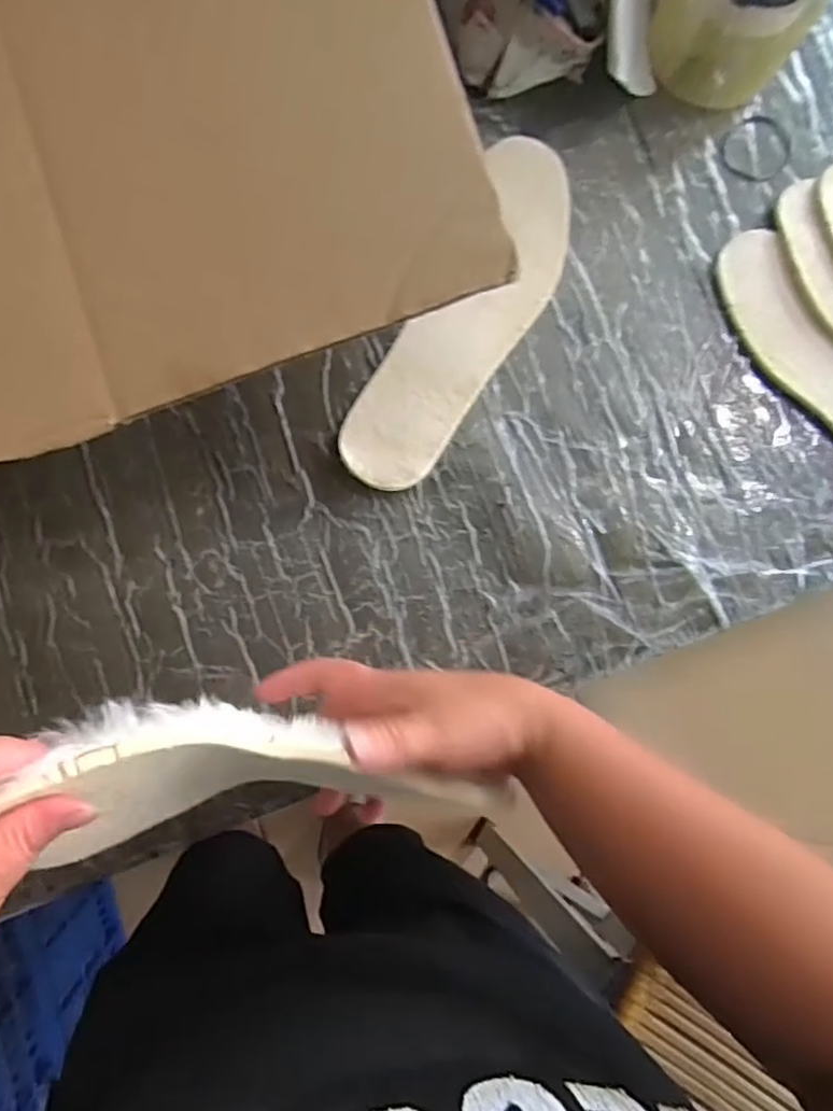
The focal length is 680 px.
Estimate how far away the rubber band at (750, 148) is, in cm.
50.8
